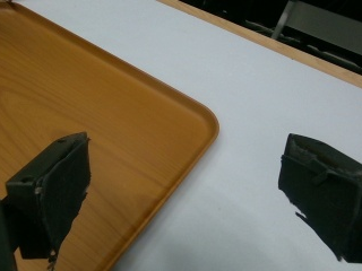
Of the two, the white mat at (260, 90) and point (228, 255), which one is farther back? The white mat at (260, 90) is more distant.
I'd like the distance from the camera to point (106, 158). The depth is 20.6 centimeters.
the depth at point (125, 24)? 38.6 centimeters, roughly.
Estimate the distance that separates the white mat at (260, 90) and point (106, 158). Approximately 22.1 centimeters.
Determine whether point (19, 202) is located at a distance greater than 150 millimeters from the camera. No.
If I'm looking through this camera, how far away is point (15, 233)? Roughly 6.4 centimeters.
